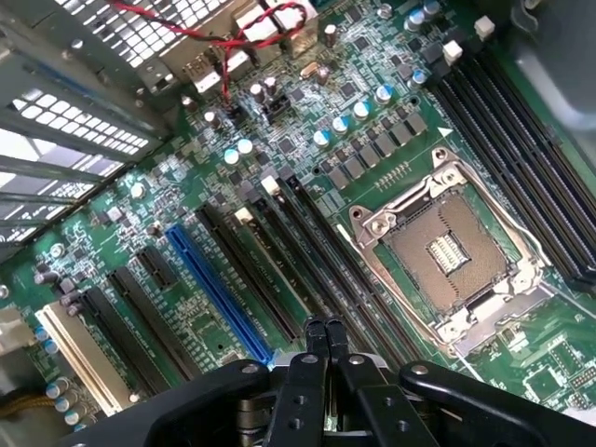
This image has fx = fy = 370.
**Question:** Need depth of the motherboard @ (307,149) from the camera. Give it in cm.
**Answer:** ~20.5 centimeters.

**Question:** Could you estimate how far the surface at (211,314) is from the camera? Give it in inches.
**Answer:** ~8.2 inches.

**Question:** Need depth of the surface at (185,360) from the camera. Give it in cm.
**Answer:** ~20.5 centimeters.

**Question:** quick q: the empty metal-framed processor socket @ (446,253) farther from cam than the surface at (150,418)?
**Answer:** Yes.

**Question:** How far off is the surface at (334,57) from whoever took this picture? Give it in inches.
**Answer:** ~8.0 inches.

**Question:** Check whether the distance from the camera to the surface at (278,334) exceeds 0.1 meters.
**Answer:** Yes.

